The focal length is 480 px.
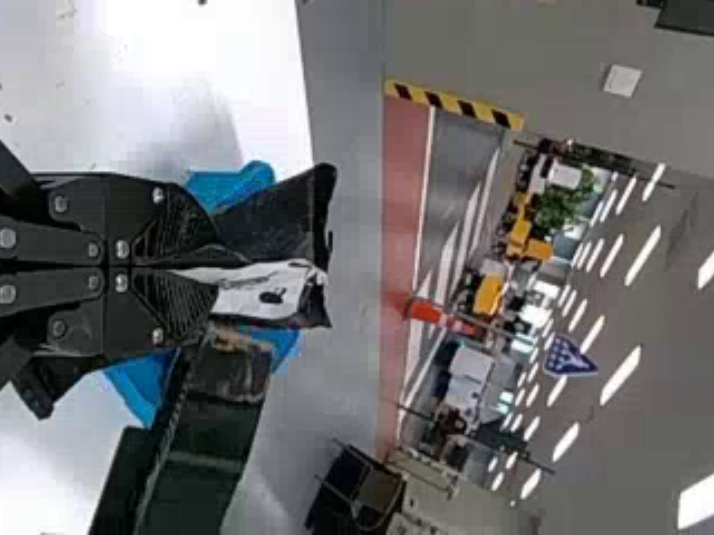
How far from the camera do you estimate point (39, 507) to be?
0.46 meters

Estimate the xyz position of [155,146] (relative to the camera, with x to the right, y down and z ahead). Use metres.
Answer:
(-0.184, -0.111, 0.444)

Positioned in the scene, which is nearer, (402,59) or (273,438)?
(402,59)

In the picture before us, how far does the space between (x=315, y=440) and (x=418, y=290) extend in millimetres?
2044

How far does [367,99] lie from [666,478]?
148.35 inches

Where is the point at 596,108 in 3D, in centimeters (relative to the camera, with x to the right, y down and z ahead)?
(110.7, -73.7, 218.5)

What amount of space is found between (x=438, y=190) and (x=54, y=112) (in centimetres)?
428.9

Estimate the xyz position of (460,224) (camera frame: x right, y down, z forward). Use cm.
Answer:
(129.7, -54.4, 599.7)

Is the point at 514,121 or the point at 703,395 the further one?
the point at 703,395

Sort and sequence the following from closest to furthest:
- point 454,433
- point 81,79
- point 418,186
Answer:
1. point 81,79
2. point 418,186
3. point 454,433

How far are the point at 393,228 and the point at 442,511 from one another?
4.98 meters

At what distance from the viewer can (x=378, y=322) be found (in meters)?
4.41

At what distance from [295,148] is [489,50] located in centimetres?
194.3

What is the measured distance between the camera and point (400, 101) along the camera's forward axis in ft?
9.91

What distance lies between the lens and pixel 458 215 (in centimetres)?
573.1

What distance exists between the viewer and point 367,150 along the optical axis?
2.83m

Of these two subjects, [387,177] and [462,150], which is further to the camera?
[462,150]

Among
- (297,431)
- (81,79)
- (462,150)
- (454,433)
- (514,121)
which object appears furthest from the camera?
(454,433)

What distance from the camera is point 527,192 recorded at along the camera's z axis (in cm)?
892.5

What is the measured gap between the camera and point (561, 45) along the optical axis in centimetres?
208.9

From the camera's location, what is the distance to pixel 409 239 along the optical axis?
4320mm

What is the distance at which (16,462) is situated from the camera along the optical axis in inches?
16.65

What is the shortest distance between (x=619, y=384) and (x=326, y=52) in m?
5.16
